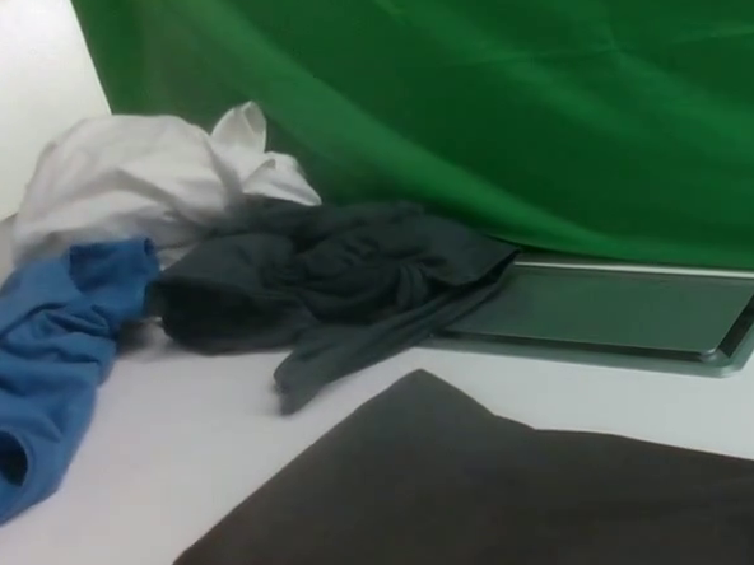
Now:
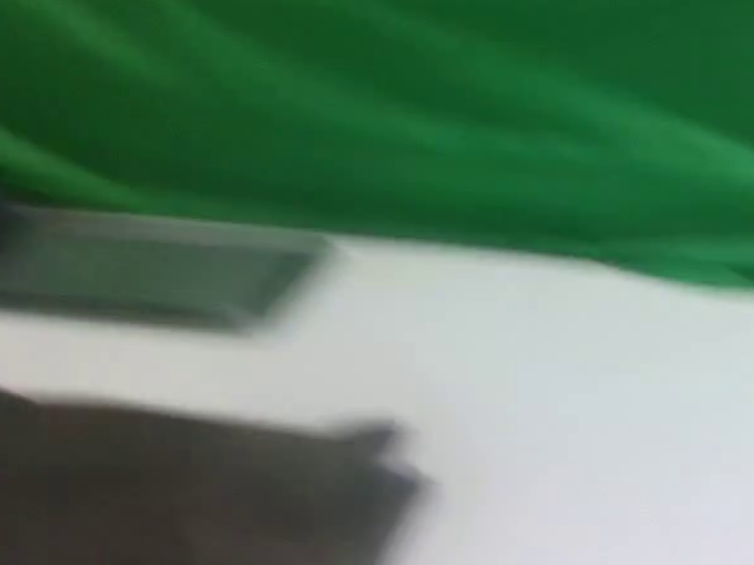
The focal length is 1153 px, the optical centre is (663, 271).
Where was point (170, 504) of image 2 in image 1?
[666, 535]
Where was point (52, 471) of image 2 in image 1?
[564, 499]
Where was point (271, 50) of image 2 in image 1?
[729, 100]
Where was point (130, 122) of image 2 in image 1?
[607, 178]
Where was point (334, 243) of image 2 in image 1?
out of view
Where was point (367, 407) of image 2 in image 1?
out of view
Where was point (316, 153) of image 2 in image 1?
out of view
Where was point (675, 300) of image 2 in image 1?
out of view
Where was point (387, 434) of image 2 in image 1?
out of view
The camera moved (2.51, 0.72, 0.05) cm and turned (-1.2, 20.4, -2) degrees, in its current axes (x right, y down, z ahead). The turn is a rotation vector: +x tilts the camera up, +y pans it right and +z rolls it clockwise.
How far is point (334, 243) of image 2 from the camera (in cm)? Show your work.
In image 1: out of view, so can't triangulate
Estimated depth ≈ 76.1 cm
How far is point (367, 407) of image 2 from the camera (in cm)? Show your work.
In image 1: out of view, so can't triangulate
Estimated depth ≈ 60.7 cm
